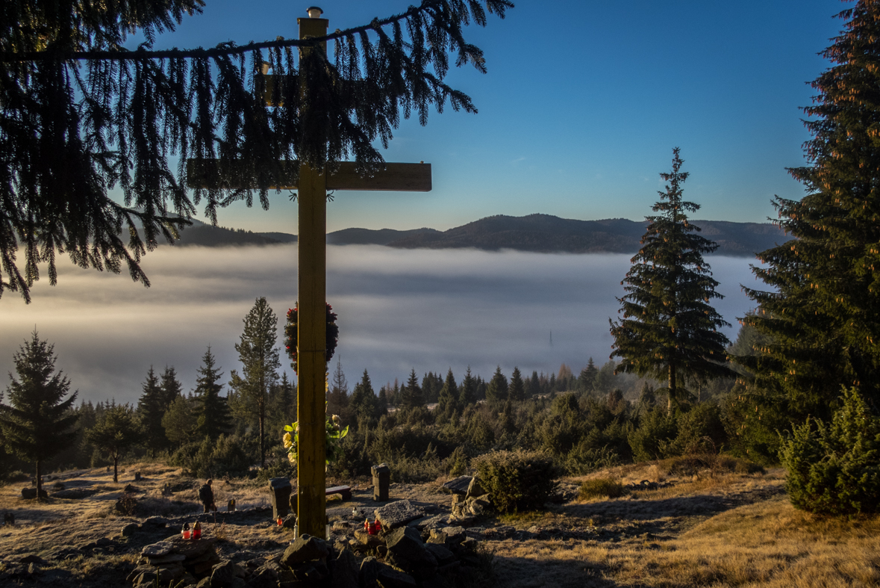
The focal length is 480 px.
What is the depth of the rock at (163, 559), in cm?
460.5
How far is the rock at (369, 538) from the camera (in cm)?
560.9
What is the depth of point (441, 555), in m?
4.738
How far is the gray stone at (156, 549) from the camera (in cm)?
465.6
